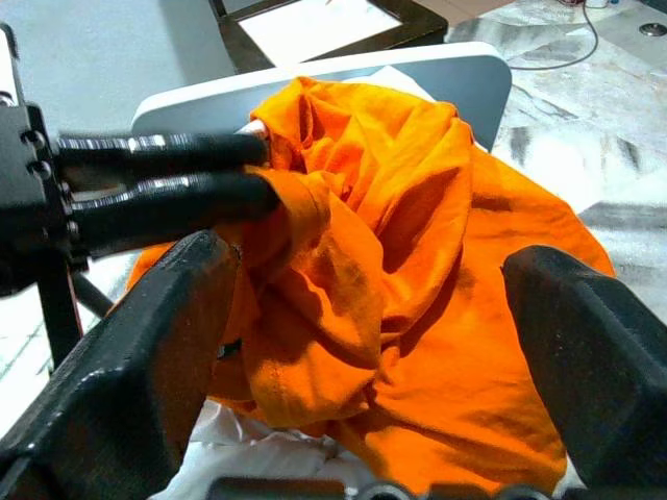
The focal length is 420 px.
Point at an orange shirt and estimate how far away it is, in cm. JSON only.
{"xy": [417, 271], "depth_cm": 22.9}
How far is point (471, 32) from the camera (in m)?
1.544
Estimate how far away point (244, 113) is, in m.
0.409
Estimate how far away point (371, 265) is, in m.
0.213
